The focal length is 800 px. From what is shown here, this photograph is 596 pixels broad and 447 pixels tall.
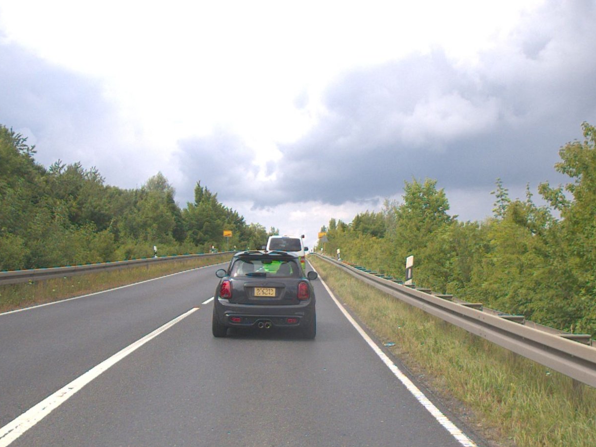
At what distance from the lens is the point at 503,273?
1758 centimetres

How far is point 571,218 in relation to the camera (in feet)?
37.2

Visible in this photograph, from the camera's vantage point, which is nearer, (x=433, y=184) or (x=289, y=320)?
(x=289, y=320)

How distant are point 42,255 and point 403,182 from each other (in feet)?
51.2

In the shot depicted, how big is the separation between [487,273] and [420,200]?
51.0 ft

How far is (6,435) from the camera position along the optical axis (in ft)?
20.3

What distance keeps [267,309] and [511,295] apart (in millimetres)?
4689

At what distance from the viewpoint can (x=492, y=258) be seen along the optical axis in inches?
691

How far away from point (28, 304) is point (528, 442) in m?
15.2

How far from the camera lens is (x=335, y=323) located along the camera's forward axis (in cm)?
1627

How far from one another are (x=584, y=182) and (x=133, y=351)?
666 centimetres

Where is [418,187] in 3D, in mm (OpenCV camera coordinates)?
(5136, -1461, 34216)

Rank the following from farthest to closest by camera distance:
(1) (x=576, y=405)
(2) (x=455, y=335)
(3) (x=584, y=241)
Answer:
(2) (x=455, y=335), (3) (x=584, y=241), (1) (x=576, y=405)

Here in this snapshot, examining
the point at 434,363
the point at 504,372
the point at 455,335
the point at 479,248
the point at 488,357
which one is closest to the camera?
the point at 504,372

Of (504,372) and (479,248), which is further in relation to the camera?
(479,248)

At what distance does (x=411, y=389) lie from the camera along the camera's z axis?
8.75 m

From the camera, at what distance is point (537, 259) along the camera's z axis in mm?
12993

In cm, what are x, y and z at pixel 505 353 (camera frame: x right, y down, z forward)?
(255, 153, 985)

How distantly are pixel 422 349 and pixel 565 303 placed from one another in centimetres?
206

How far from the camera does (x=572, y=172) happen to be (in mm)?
12155

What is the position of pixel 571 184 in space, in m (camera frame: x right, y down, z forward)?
(4.17, -0.56, 12.32)

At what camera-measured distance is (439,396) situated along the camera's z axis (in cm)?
857

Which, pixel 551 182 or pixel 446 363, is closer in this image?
pixel 446 363
